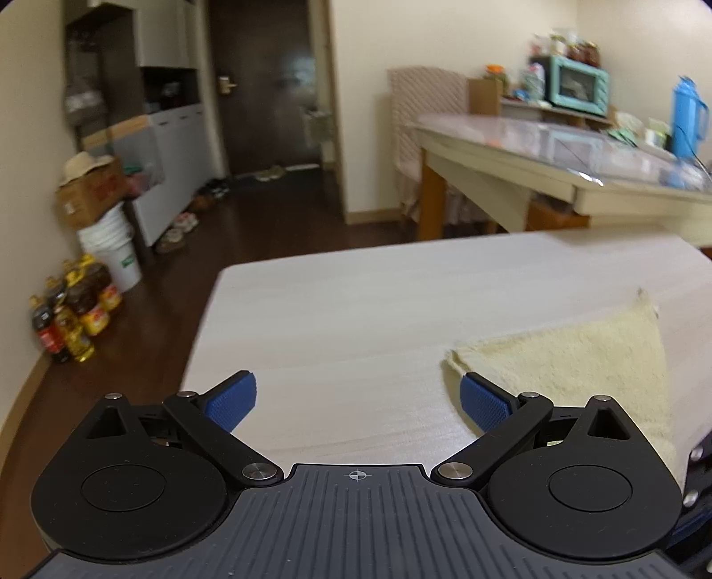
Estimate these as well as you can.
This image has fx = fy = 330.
the white bucket @ <111, 253> observed depth = 1.41 metres.
measured depth of the point at <215, 318> = 0.31 metres.
the towel @ <579, 356> depth estimate = 0.23 metres.
lens-to-point at <275, 308> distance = 0.32 metres.
distance camera to the point at <382, 168> = 1.83 metres.
depth reading for the point at <264, 352> = 0.27 metres.
the point at <113, 318> camera range = 1.38 metres.
